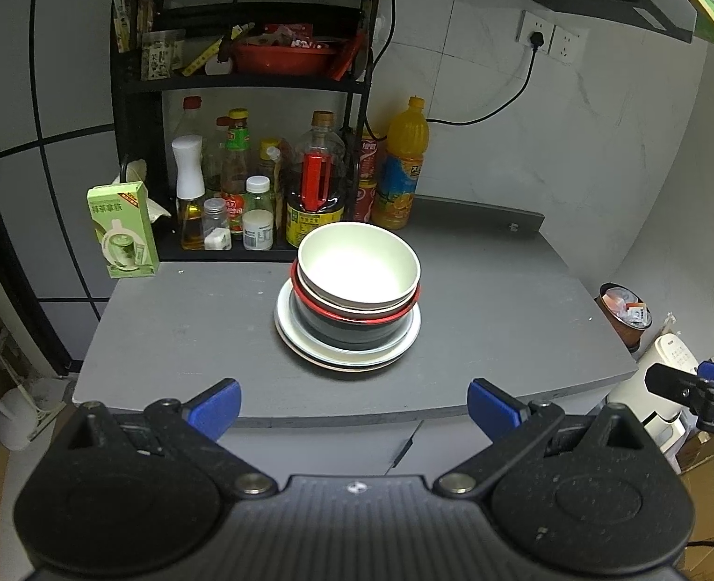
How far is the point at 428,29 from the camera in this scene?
0.537m

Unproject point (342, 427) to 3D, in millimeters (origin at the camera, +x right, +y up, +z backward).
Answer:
(-20, -188, -452)

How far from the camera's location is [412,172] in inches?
25.95

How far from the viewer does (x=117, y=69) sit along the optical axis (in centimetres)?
37.6

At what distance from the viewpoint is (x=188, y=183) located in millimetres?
503

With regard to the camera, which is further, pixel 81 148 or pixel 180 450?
pixel 81 148

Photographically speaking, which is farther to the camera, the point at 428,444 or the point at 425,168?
the point at 425,168

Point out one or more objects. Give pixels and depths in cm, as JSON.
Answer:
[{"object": "top bowl", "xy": [359, 272], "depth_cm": 48.2}, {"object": "plates", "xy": [345, 358], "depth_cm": 42.9}, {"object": "counter", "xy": [476, 314], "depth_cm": 58.6}]

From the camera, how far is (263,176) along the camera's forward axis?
548 millimetres

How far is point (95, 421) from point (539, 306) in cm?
71.6

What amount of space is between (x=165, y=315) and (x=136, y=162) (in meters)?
0.321

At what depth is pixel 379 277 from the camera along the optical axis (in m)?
0.474

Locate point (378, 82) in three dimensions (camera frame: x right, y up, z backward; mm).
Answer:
(43, 416, -606)

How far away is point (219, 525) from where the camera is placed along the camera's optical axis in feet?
0.151

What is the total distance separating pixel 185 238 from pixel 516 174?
777 millimetres

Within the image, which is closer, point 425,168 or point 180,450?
point 180,450

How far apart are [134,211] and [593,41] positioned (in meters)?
1.045

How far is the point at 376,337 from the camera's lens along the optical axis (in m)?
0.426
